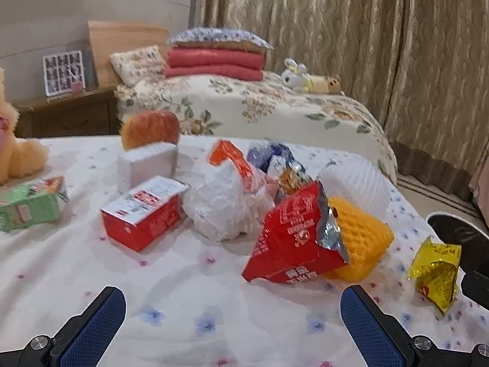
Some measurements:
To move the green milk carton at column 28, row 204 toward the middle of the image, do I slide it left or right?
Right.
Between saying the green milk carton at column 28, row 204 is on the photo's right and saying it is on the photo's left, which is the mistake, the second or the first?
The first.
